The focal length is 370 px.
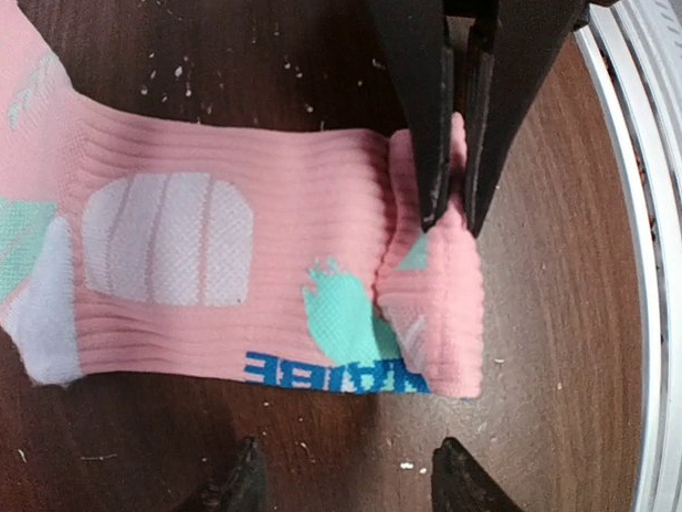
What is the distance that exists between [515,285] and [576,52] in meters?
0.126

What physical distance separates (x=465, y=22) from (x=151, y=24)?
13.2 cm

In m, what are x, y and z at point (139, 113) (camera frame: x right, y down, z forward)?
(-0.075, -0.053, 0.118)

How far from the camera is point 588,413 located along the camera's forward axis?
0.128 meters

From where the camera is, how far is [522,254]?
0.129 m

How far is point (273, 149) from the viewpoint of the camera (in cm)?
11.6

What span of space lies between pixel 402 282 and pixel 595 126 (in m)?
0.127

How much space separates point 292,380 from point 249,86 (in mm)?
102

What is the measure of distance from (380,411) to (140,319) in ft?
0.278

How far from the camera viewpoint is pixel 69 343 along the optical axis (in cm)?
9.7

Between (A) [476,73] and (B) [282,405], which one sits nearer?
(A) [476,73]

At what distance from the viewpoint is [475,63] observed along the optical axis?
7.7 centimetres

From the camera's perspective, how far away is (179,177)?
0.109 metres

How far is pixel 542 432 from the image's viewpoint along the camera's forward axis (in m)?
0.125

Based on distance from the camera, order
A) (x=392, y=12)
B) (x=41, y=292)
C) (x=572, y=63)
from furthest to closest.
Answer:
(x=572, y=63) → (x=41, y=292) → (x=392, y=12)

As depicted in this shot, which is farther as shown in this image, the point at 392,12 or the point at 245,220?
the point at 245,220

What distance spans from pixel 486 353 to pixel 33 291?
0.159 metres

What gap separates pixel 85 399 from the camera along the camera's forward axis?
108 millimetres

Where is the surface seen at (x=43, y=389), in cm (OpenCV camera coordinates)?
(-11.6, 5.1, 10.6)

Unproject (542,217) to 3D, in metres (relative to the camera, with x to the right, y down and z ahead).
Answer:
(0.079, -0.016, 0.131)

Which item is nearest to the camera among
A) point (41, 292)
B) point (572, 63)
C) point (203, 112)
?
point (41, 292)

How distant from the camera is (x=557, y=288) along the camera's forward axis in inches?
5.11

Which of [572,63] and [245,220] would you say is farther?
[572,63]
